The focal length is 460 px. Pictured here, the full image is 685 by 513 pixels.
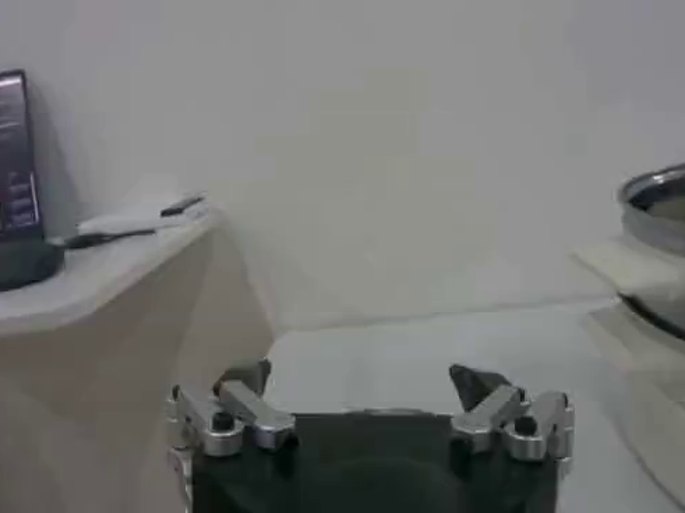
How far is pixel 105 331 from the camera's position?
779mm

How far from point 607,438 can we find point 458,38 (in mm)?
486

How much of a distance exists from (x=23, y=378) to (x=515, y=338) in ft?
2.772

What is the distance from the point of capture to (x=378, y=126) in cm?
63.3

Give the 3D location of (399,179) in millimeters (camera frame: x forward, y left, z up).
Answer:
(651, -81, 109)

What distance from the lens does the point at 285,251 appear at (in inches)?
27.70

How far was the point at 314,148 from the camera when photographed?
653mm

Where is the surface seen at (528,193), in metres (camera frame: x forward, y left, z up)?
(0.633, -0.255, 0.087)

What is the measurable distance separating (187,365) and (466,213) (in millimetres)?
524

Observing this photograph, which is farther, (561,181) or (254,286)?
(254,286)

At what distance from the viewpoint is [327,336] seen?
69.6cm

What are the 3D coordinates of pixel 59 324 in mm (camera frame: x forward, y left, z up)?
(374, 233, -56)

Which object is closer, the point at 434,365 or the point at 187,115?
the point at 434,365

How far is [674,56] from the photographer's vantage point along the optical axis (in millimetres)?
558

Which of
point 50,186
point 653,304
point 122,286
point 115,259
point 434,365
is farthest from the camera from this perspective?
point 50,186

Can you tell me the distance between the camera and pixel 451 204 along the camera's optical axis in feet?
2.135

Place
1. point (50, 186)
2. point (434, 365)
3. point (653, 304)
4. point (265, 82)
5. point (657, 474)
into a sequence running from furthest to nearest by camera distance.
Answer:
point (50, 186), point (265, 82), point (434, 365), point (657, 474), point (653, 304)

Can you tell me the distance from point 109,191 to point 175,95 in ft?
0.609

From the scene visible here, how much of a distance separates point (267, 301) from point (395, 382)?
26.8 cm

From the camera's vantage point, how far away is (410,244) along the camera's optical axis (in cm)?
67.6

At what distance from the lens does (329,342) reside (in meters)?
0.679

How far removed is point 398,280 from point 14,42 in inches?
25.97

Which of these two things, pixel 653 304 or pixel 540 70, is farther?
pixel 540 70
